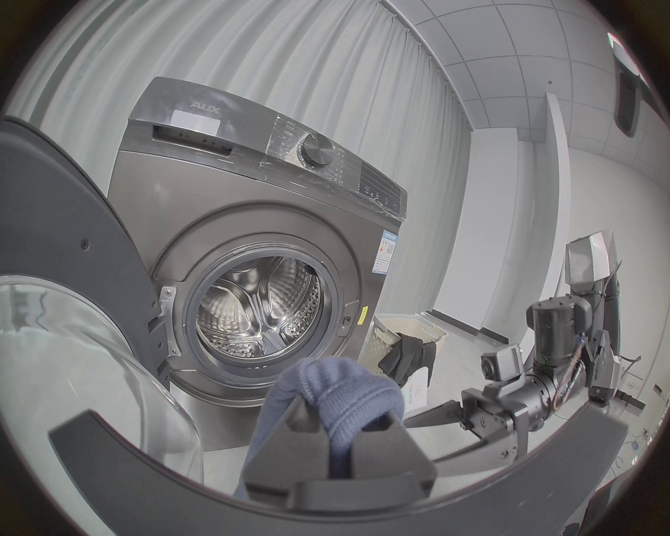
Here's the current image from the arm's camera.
Compared with point x=234, y=171, is point x=437, y=276 closer to the camera? Write 1 for yes and 0 for no. 0
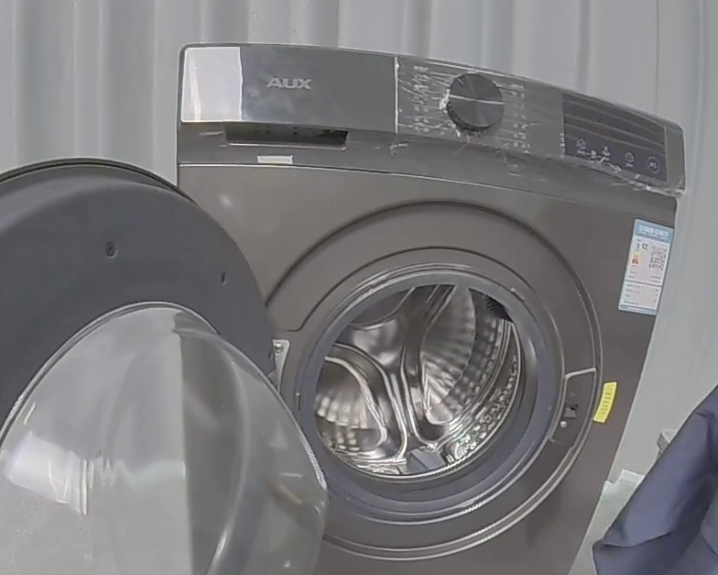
Compared with point x=254, y=384, is point x=364, y=41 closer to the camera? Write 1 for yes and 0 for no. 0
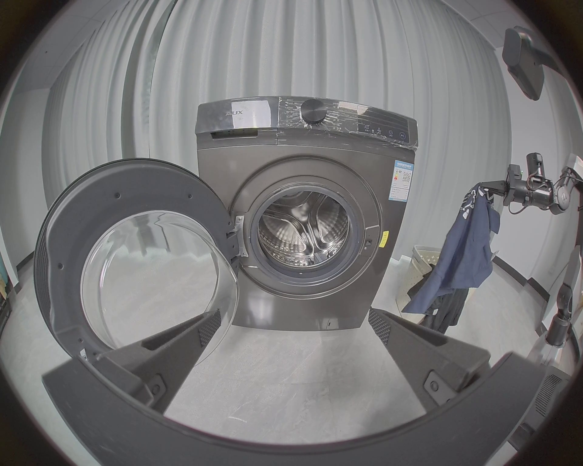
Compared with point x=207, y=212, is point x=277, y=164 closer to the camera? Write 1 for yes and 0 for no. 0
